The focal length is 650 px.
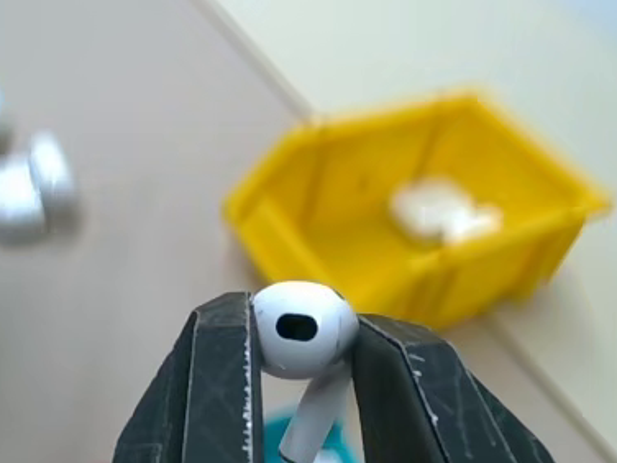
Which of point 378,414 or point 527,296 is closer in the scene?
point 378,414

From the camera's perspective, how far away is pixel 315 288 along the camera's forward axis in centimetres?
9.9

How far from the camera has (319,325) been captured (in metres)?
0.09

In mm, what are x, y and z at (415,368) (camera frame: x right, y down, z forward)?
(12, 16, 74)

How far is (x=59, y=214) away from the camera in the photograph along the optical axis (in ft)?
1.23

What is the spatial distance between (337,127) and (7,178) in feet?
0.61

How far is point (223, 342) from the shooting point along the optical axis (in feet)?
0.24

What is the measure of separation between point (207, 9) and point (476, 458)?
639 millimetres

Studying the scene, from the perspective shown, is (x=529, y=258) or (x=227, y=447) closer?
(x=227, y=447)

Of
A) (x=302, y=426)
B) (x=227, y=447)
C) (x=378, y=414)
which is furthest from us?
(x=302, y=426)

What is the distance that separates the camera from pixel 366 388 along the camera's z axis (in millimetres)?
88

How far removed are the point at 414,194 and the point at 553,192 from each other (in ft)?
0.27

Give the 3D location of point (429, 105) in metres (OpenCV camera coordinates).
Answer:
(0.069, -0.072, 0.391)

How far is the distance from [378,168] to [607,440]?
0.19 m

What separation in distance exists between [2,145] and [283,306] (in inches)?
14.89

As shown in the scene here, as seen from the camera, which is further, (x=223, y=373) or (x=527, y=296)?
(x=527, y=296)

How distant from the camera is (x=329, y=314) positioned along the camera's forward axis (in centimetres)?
9.5

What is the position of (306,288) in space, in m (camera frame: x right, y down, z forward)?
(-0.001, 0.009, 0.099)

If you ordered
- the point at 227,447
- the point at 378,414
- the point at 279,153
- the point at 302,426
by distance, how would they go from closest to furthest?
the point at 227,447
the point at 378,414
the point at 302,426
the point at 279,153

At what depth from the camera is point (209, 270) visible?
14.15 inches

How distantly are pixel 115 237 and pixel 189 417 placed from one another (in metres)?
0.32

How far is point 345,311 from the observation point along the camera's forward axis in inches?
3.81

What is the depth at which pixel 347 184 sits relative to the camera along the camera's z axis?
0.39 m
